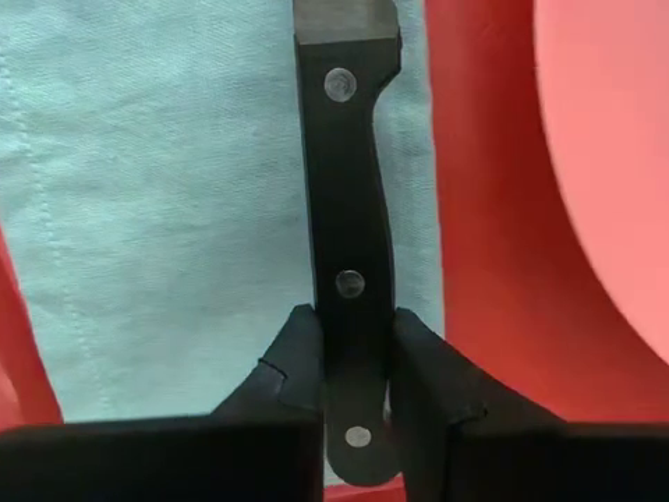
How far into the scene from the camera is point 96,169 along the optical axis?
116 millimetres

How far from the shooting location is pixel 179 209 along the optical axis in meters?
0.120

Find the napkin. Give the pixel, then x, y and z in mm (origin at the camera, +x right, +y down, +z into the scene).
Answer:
[155,209], at (-48, -11, 120)

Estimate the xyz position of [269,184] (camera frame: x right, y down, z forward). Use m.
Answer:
(-0.017, -0.017, 0.118)

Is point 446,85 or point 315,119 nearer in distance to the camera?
point 315,119

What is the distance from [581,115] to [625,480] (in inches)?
3.59

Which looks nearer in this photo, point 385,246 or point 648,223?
point 385,246

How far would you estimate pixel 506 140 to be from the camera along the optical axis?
0.115 metres

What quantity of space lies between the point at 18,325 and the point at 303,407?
115mm

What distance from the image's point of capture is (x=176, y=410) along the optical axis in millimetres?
140

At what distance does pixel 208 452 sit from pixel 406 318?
6.9 centimetres

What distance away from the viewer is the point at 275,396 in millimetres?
65

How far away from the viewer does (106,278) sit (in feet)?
0.413

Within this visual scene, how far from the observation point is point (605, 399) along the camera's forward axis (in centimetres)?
14.3

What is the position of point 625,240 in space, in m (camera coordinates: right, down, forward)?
(0.072, -0.003, 0.113)

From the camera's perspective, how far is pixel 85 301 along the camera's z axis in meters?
0.128

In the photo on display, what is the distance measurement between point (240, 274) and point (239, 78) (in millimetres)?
51
